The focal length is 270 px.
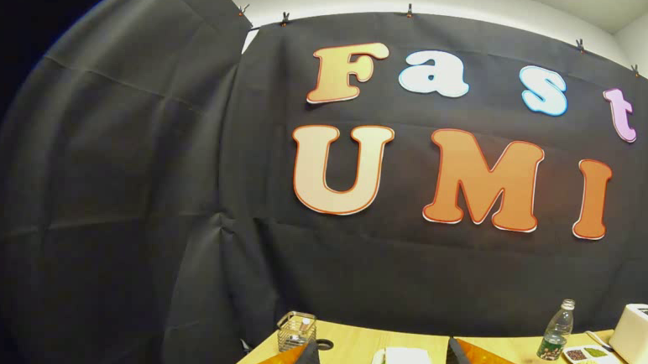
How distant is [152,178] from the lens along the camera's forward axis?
0.64m

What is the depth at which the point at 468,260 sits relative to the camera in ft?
2.19

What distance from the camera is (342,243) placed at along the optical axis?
0.79 metres

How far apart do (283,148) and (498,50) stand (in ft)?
2.83

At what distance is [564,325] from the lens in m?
0.31

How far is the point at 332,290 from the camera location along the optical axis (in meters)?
0.78

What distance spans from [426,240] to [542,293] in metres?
0.46

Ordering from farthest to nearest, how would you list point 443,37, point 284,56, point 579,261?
point 284,56 > point 443,37 > point 579,261

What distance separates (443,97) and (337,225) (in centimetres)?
56.4

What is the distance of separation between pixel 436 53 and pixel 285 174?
0.71 m

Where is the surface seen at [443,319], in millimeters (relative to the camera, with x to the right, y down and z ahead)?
(357, 474, 661)

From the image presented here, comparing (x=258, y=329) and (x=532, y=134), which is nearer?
(x=532, y=134)

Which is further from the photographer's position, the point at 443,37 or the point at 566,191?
the point at 443,37

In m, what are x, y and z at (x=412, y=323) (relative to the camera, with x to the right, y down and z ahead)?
(0.262, 0.495, 0.690)

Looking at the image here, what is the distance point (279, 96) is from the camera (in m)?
0.93

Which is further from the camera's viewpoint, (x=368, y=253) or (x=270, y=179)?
(x=270, y=179)

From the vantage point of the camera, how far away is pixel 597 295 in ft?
1.58

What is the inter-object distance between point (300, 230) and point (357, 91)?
21.23 inches

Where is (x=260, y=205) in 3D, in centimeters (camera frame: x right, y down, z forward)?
(-21.4, 8.1, 88.4)

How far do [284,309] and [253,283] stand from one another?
154 mm

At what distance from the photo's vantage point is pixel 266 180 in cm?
89.0

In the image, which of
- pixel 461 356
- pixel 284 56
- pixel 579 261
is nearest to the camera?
pixel 461 356

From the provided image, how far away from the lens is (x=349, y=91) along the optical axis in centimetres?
85.4
